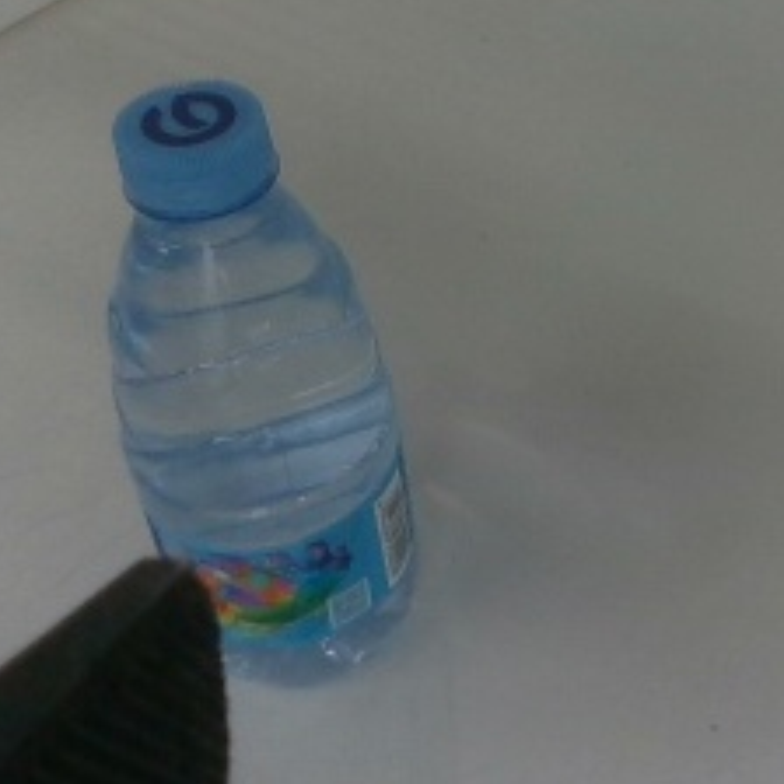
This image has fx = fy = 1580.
Q1. I'm wondering whether the blue cap is less wide than 0.044 metres. Return JSON.
A1. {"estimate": true}

Q2. the depth at the blue cap? I need it in m. Round it. Return JSON.
A2. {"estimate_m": 0.31}

